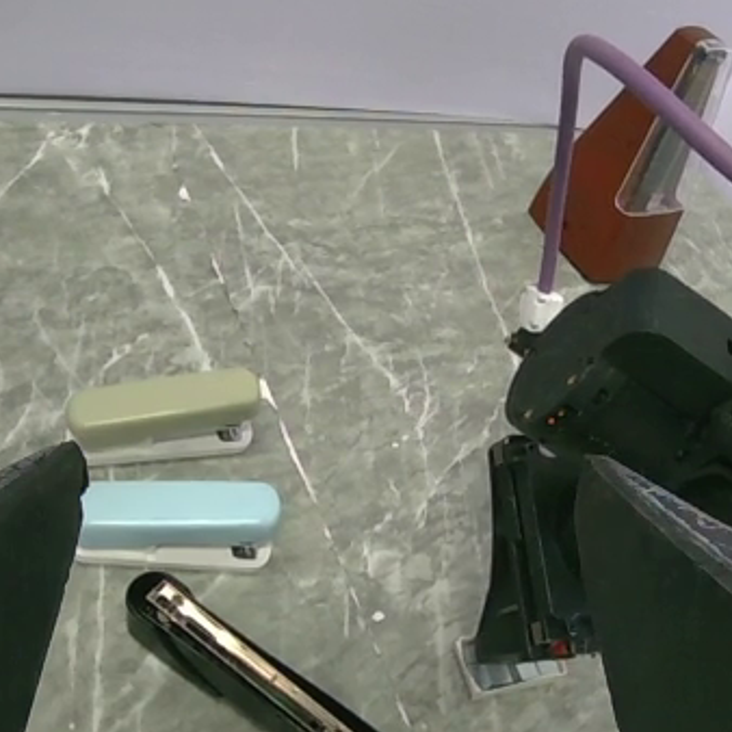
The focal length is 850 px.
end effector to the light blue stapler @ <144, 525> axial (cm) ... 12.3
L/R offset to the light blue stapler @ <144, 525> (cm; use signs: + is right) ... -10.2
